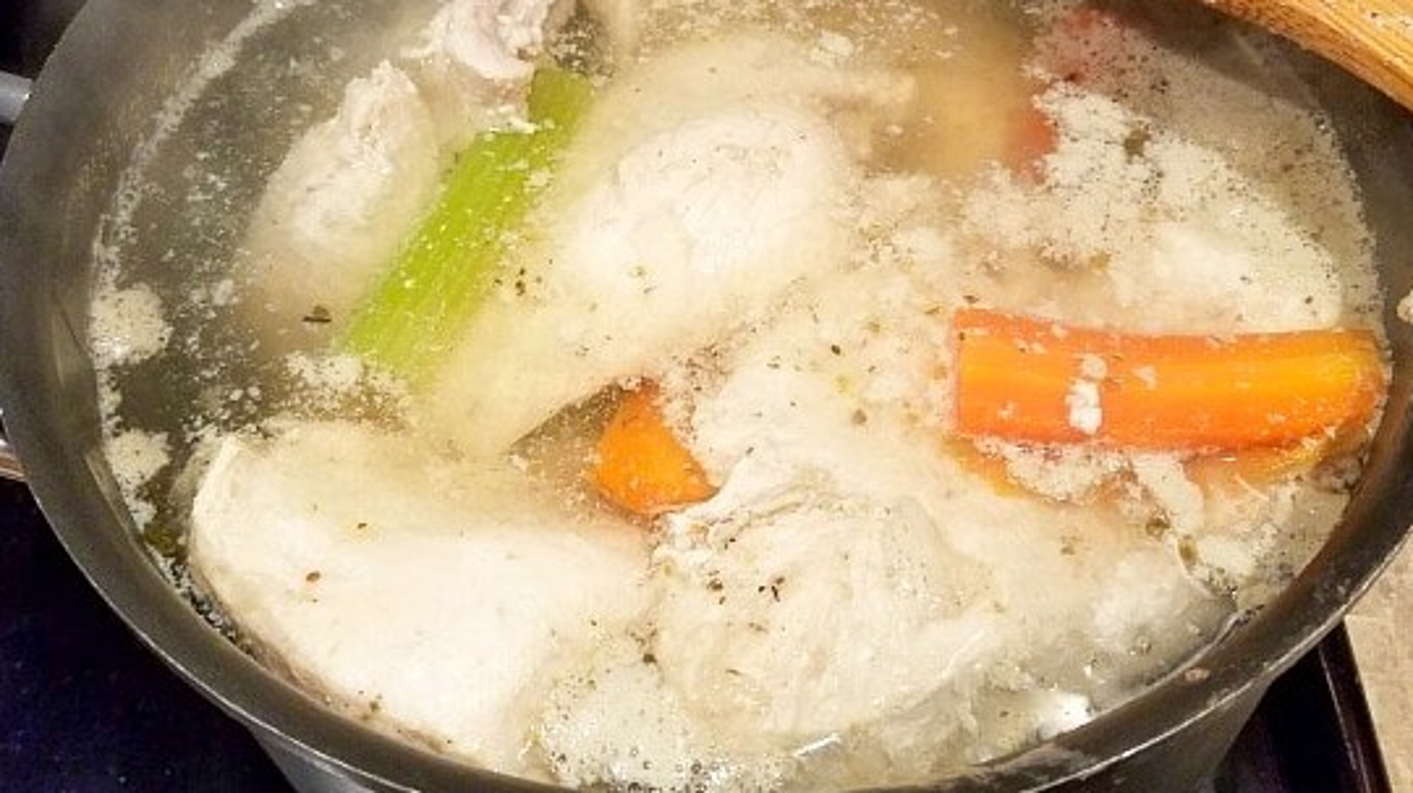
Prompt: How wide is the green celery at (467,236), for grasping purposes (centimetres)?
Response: Something like 1.8 centimeters.

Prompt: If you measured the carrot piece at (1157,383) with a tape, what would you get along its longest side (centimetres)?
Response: About 8.0 centimeters.

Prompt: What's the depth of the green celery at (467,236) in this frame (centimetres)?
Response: It's 47.1 centimeters away.

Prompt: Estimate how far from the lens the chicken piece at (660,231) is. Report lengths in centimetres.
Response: The camera is 46.5 centimeters from the chicken piece at (660,231).

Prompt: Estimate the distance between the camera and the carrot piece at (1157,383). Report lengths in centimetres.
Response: Around 44.3 centimeters.

